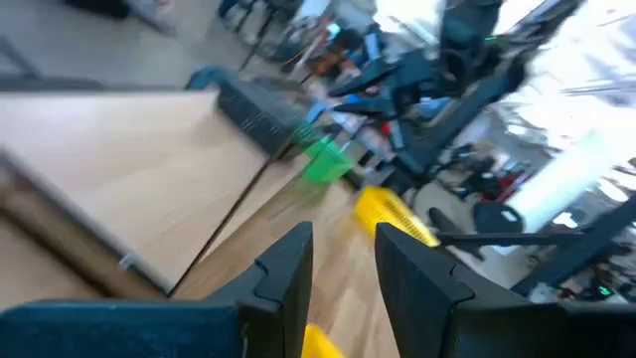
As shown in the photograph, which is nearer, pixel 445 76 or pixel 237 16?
pixel 445 76

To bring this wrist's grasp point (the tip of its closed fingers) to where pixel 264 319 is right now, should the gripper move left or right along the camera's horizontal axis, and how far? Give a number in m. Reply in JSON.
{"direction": "left", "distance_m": 0.018}

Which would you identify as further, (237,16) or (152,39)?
(237,16)

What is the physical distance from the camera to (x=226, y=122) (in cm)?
47.3

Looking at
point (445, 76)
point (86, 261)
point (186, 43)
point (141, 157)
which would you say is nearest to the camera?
point (86, 261)

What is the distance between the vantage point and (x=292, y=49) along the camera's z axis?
4.152 metres

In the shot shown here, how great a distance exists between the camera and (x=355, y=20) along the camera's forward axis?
383.2 cm

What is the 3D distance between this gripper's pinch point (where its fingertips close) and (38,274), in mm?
214

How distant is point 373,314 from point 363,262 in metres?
0.102

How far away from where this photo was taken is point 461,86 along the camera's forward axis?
426 millimetres

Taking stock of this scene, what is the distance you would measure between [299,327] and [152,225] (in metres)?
0.214

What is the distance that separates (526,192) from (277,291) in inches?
156.62

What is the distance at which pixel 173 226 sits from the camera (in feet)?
0.862

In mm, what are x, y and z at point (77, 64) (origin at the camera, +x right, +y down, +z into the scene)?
(-1544, -747, 2019)

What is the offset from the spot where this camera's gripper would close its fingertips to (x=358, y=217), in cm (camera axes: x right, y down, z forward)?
(6.3, 4.9, 51.4)

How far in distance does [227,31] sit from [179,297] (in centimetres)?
479.5

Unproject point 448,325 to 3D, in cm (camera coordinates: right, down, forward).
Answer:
(2.4, 2.7, 6.1)

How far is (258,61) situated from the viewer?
422.5 centimetres

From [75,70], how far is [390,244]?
98.84 inches

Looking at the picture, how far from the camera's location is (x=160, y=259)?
0.789 ft

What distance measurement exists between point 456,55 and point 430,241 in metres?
0.351

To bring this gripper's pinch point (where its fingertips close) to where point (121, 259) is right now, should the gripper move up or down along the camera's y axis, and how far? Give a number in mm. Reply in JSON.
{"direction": "down", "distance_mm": 35}

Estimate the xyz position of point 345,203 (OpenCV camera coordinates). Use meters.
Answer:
(0.049, 0.042, 0.639)

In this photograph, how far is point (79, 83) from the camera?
1.877m

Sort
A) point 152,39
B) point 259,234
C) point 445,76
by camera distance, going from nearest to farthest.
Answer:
1. point 259,234
2. point 445,76
3. point 152,39

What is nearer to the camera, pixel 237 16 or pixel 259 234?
pixel 259 234

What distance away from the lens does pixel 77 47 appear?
2.165 meters
